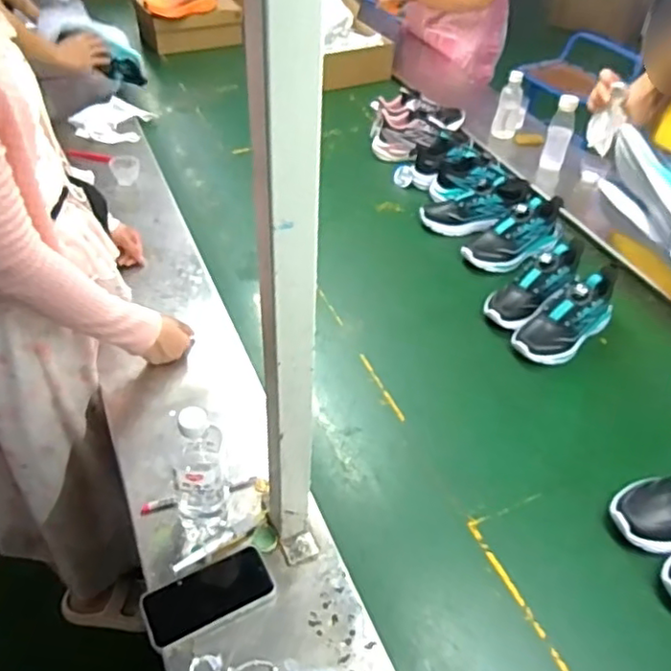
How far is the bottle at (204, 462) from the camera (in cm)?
77.4
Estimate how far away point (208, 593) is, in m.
0.75
